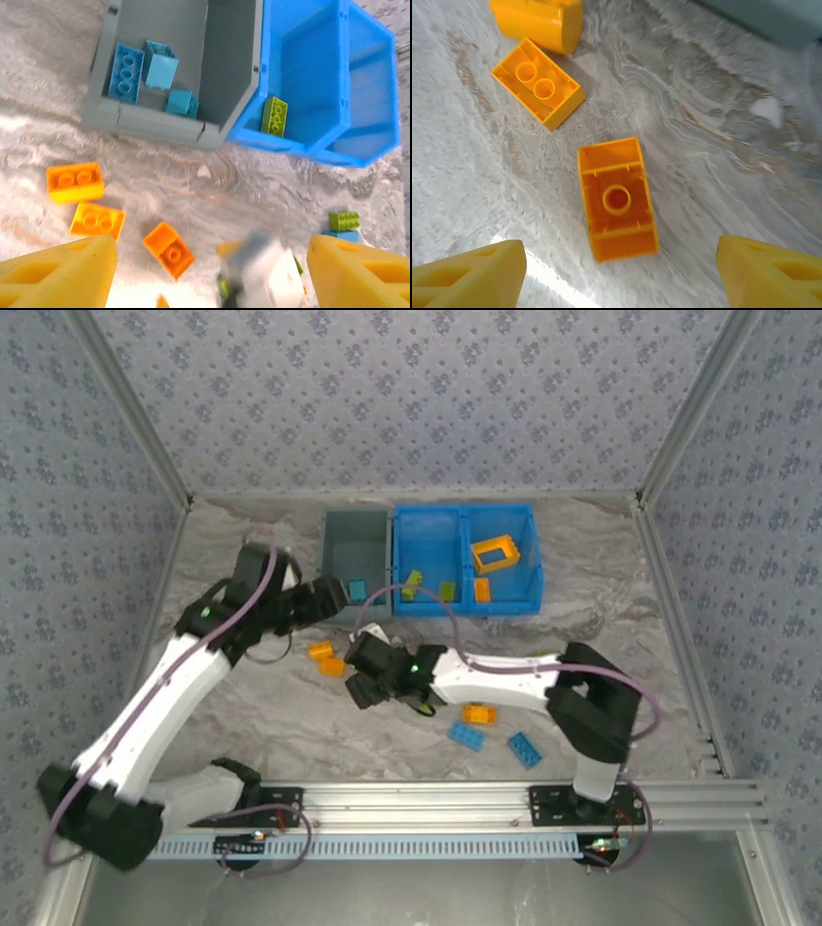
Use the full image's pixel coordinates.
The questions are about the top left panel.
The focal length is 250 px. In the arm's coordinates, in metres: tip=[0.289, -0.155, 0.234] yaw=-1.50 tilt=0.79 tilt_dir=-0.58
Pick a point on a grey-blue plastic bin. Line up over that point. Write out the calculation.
Grey-blue plastic bin: pixel (231, 64)
Going straight down, the gripper lands at: (113, 214)
Error right in the picture ≈ 0.111 m
Error up in the picture ≈ 0.169 m
Picture right, in the arm's axes = (cos(yaw), sin(yaw)) = (cos(-1.50), sin(-1.50)) = (0.071, -0.997)
Picture up, in the arm's axes = (-sin(yaw), cos(yaw)) = (0.997, 0.071)
Move = error right × picture right + error up × picture up = 0.111 × (0.071, -0.997) + 0.169 × (0.997, 0.071) = (0.176, -0.099) m
New position = tip + move = (0.289, -0.155) + (0.176, -0.099) = (0.465, -0.254) m
Distance to move = √(0.176² + (-0.099)²) = 0.202 m
Already lined up (within 0.02 m)? 0.202 ≥ 0.02, so no
